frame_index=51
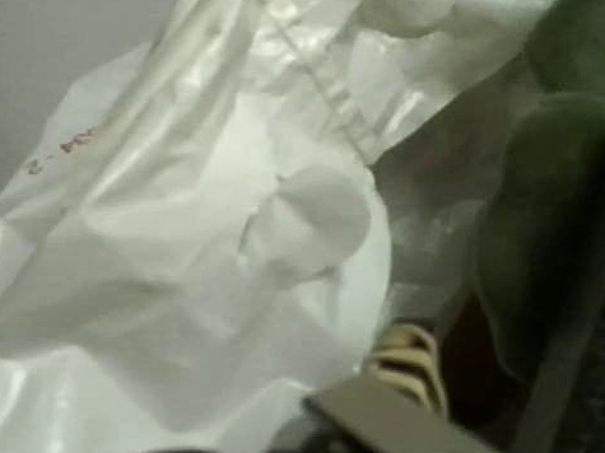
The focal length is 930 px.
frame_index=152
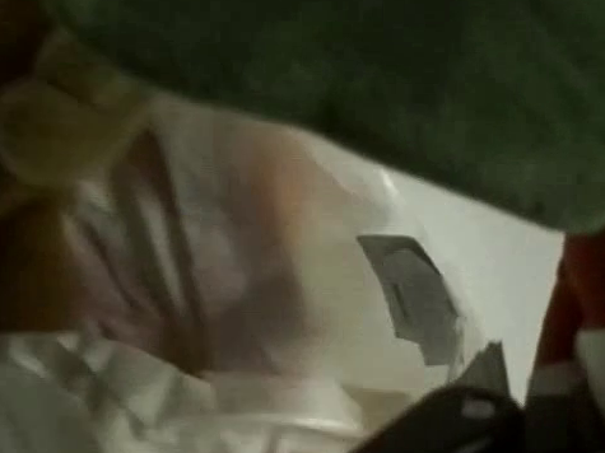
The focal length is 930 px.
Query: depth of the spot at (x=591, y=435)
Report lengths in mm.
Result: 109 millimeters
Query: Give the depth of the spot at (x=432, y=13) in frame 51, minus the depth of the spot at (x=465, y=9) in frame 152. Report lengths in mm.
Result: 104 millimeters
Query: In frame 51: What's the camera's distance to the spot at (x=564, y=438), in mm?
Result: 152 millimeters
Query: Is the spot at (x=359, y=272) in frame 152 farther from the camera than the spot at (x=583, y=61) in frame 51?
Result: yep
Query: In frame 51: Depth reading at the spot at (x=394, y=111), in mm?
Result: 208 millimeters
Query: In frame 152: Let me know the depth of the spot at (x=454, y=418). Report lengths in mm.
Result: 114 millimeters
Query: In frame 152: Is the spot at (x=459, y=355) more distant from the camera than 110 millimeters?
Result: yep
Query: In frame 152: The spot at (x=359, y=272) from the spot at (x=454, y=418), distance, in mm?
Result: 157 millimeters
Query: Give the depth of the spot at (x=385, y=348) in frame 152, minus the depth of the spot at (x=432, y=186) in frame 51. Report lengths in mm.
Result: 43 millimeters
